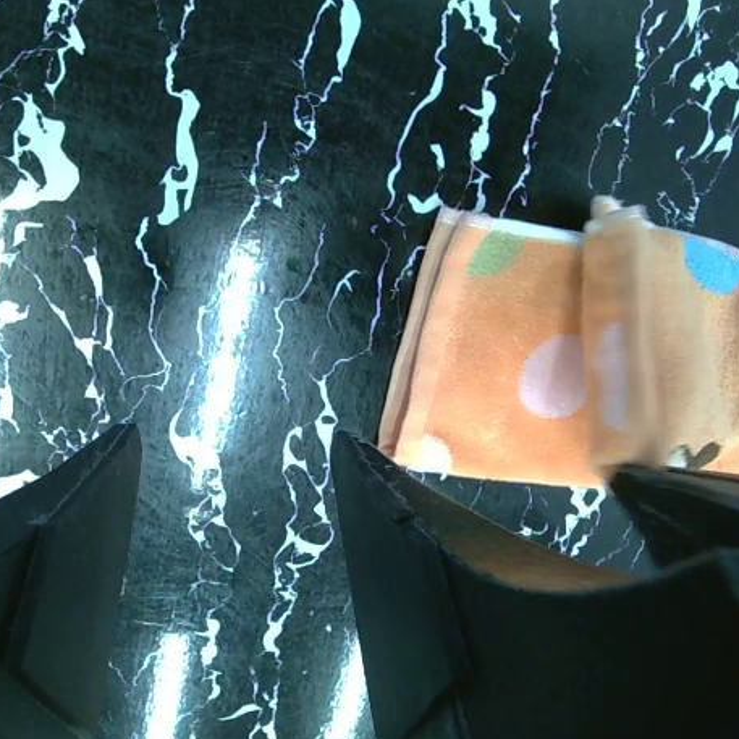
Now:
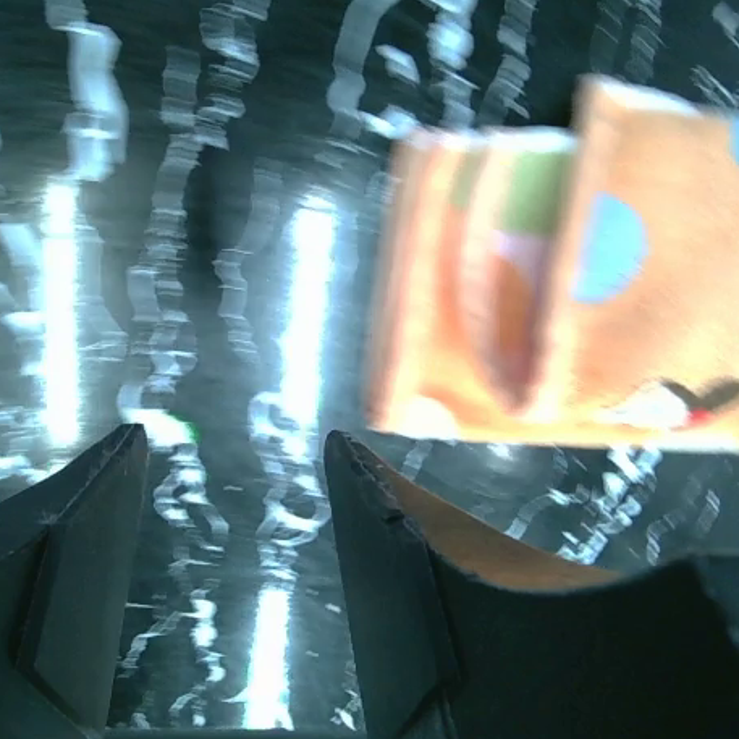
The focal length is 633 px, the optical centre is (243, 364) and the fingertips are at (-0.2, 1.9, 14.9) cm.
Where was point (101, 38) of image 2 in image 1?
[183, 99]
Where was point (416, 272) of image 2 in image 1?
[435, 326]
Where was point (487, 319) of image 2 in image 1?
[491, 371]
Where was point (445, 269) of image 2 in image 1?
[459, 325]
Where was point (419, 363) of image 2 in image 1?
[429, 405]
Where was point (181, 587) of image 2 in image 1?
[196, 607]
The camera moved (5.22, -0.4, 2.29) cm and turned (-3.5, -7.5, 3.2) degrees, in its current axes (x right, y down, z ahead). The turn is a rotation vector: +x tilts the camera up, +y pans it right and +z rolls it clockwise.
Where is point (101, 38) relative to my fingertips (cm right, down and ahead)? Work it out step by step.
In image 1: (183, 99)
Lens distortion: small
With the camera's turn undone = (183, 99) rotated by (3.5, 7.5, -3.2) degrees = (249, 55)
Parallax in x = 249 − 101 = 148 px
Pixels from centre = 249 − 243 = 6 px
Depth = (focal length × move right − pixels from centre × move ahead) / parallax = (633 × 5.22 − 6 × 2.29) / 148 = (3304.26 − 13.74) / 148 = 3290.52 / 148 = 22.2 cm
Right of the camera ≈ -5.0 cm
Down from the camera ≈ -11.6 cm
Offset = (right, down, depth) − fingertips = (-5.0, -11.6, 22.2) − (-0.2, 1.9, 14.9) = (-4.8, -13.5, 7.3) cm
Between the fingers? no
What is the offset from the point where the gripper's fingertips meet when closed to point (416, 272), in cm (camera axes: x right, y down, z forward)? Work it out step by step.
In image 1: (435, 326)
Lens distortion: small
With the camera's turn undone = (435, 326) rotated by (3.5, 7.5, -3.2) degrees = (528, 270)
Parallax in x = 528 − 416 = 112 px
Pixels from centre = 528 − 243 = 285 px
Depth = (focal length × move right − pixels from centre × move ahead) / parallax = (633 × 5.22 − 285 × 2.29) / 112 = (3304.26 − 652.65) / 112 = 2651.61 / 112 = 23.7 cm
Right of the camera = (x − centre x) × depth / focal length = (416 − 243) × 23.7 / 633 = 6.5 cm
Down from the camera = (y − centre y) × depth / focal length = (272 − 364) × 23.7 / 633 = -3.4 cm
Offset = (right, down, depth) − fingertips = (6.5, -3.4, 23.7) − (-0.2, 1.9, 14.9) = (6.7, -5.3, 8.8) cm
Between the fingers? no
